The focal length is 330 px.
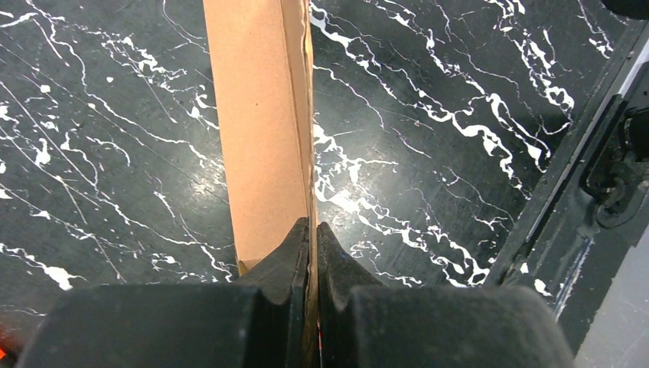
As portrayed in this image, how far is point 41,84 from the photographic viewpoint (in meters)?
0.267

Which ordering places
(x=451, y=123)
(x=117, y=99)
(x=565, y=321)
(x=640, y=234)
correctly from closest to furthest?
(x=117, y=99) < (x=451, y=123) < (x=565, y=321) < (x=640, y=234)

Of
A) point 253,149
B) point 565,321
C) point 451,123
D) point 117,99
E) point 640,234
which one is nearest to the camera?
point 253,149

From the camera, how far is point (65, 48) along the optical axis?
0.892 ft

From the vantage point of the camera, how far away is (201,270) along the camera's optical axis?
293mm

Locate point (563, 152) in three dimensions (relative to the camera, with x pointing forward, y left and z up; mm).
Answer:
(389, -292, 41)

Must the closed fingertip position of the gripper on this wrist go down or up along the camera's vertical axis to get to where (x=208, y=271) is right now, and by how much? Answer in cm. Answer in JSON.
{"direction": "down", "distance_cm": 5.7}

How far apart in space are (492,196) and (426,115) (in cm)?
11.8

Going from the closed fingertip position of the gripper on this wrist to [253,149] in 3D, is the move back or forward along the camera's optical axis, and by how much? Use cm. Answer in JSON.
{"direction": "forward", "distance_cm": 5.6}

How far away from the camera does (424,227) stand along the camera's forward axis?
0.344 m

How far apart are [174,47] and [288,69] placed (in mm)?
154

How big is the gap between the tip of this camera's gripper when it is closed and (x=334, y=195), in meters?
0.174

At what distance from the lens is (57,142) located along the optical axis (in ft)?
0.882

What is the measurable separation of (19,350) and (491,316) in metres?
0.361

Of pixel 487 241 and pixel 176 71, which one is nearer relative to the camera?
pixel 176 71

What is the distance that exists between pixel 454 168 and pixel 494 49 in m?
0.146

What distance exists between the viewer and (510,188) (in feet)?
1.214

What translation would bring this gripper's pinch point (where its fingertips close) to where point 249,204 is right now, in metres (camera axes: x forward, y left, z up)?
(0.057, 0.040, 0.007)

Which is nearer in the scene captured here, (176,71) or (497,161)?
(176,71)

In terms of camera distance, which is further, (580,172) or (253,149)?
(580,172)

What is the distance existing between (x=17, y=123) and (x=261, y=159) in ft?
0.714

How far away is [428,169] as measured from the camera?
1.138 ft

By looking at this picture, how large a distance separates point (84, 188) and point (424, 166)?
0.315 metres

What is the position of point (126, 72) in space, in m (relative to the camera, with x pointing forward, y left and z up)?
(0.282, 0.165, 0.099)

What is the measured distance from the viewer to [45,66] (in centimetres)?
26.8

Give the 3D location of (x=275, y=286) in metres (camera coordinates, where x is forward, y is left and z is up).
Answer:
(0.077, 0.010, -0.023)

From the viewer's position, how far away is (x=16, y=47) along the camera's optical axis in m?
0.264
